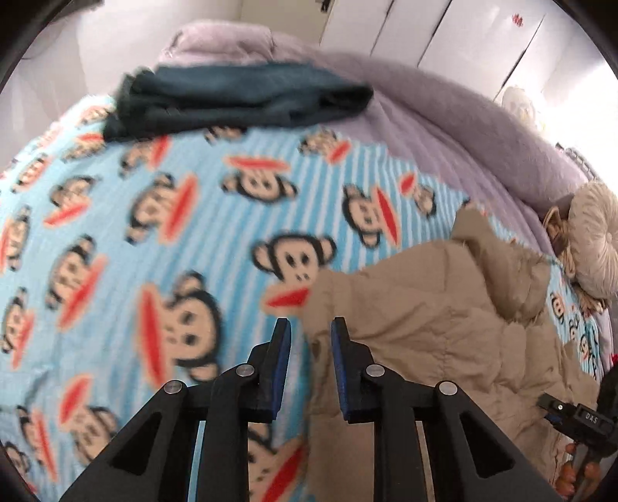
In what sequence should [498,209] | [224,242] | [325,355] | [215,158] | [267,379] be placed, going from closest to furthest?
[267,379] < [325,355] < [224,242] < [215,158] < [498,209]

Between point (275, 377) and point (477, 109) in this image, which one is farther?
point (477, 109)

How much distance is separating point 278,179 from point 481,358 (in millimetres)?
262

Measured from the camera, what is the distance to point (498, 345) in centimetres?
17.0

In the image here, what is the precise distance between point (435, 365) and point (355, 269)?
10.8 cm

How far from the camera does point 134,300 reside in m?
0.14

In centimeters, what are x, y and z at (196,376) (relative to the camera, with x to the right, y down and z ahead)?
(-7.7, 7.7, 13.4)

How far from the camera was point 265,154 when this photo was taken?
25.4cm

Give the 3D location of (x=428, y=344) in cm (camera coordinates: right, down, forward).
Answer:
(8.4, 5.8, 14.7)

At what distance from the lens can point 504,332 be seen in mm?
185

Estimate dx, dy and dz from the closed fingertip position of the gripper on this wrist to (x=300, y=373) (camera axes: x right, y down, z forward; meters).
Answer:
(-0.007, 0.044, 0.025)

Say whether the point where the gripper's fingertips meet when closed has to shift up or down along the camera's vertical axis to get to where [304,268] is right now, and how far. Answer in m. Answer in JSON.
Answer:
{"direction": "up", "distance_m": 0.030}

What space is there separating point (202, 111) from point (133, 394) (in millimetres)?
326

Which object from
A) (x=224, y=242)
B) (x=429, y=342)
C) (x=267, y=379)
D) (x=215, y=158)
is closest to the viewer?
(x=267, y=379)

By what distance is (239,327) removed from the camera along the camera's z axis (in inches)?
6.24

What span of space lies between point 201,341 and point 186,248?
0.08 m

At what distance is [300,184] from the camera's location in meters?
0.24

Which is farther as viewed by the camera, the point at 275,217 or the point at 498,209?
the point at 498,209

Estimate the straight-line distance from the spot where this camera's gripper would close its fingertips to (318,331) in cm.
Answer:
0.7

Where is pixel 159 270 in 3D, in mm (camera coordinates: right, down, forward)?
(-119, 6, 159)

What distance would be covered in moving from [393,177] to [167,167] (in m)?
0.28

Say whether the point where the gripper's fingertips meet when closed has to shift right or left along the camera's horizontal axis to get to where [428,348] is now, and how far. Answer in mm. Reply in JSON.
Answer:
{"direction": "right", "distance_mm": 84}

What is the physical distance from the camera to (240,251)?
18.5 cm

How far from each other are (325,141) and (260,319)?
0.26m

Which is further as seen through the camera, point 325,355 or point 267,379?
point 325,355

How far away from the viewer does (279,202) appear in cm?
22.2

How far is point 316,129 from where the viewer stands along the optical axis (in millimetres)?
315
